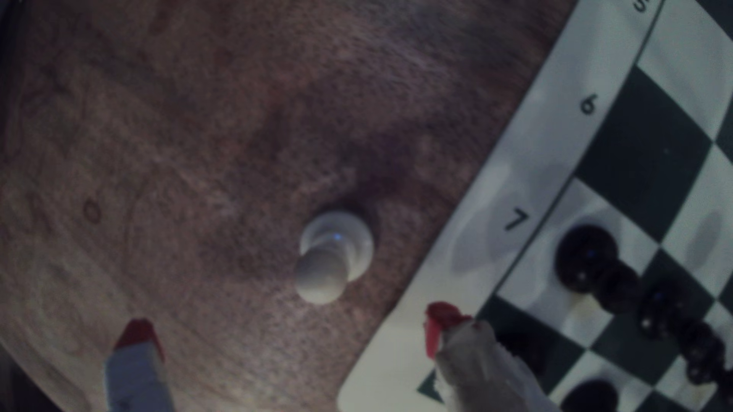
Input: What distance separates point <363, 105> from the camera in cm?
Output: 11.0
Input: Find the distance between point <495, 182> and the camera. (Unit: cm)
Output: 11.3
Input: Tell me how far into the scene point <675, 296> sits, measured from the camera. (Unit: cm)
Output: 11.4
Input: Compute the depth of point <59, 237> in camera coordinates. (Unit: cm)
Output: 12.6
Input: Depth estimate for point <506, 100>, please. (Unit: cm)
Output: 10.8
